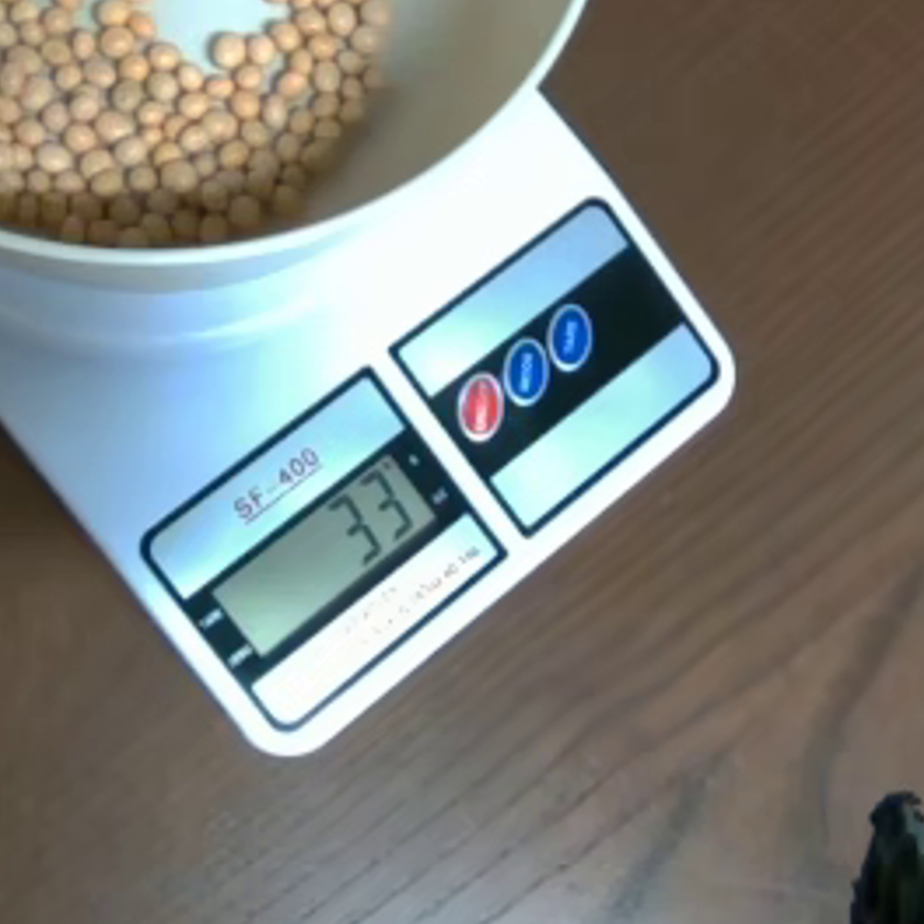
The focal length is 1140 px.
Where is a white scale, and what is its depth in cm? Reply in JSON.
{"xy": [334, 435], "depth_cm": 26.2}
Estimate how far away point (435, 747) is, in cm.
27.3
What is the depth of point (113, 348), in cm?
25.5
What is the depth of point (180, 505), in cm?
25.4
